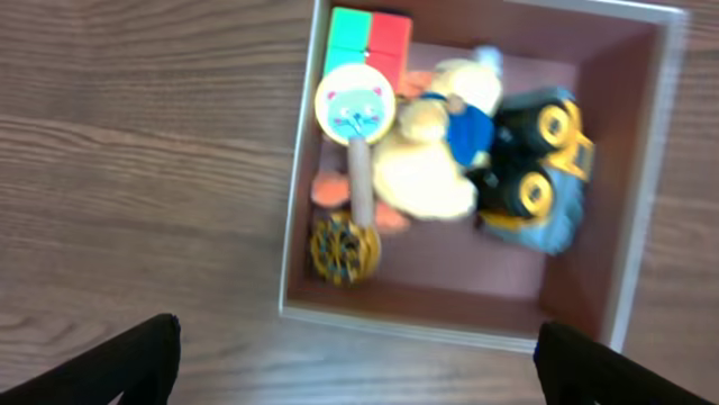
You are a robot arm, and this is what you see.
Query: Which is closest to the camera between the spot at (466, 243) and the spot at (73, 372)?
Result: the spot at (73, 372)
Query: Which of the spot at (158, 374) and the spot at (531, 300) is the camera farther from?
Result: the spot at (531, 300)
Query: Depth of the spot at (103, 107) from the viewer?
Result: roughly 11.2 in
Query: Need depth of the spot at (265, 123) from the camera.
Result: roughly 11.2 in
Query: How far does the camera sit from the spot at (223, 117)?
Result: roughly 11.2 in
